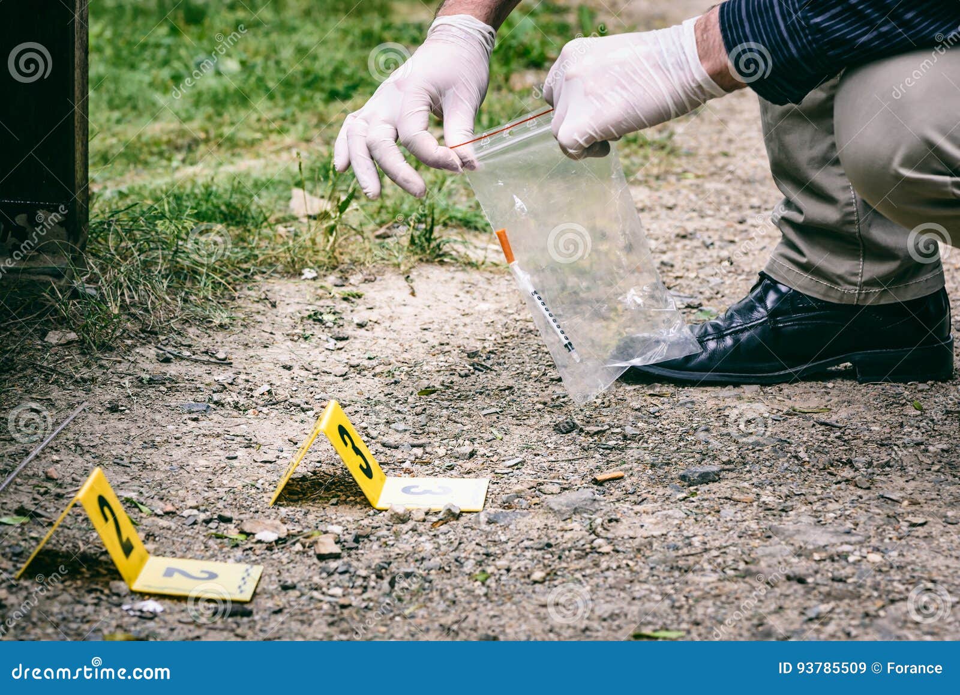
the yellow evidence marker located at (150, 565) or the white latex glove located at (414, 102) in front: yellow evidence marker
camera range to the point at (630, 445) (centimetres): 107.3
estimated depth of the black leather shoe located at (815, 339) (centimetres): 115.3
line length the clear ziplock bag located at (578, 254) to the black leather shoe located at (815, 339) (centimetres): 22.3
